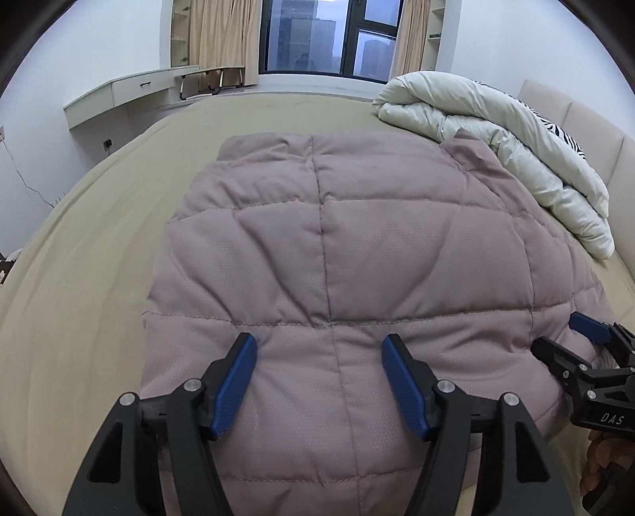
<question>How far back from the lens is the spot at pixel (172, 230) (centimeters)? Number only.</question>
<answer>13.8</answer>
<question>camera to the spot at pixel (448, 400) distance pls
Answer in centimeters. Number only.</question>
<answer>6.2</answer>
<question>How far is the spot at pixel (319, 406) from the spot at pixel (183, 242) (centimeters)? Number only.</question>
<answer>11.4</answer>
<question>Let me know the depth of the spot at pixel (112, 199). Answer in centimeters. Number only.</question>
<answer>26.2</answer>
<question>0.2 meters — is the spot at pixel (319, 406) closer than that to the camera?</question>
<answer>yes</answer>
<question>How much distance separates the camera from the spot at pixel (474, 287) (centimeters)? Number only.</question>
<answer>11.1</answer>
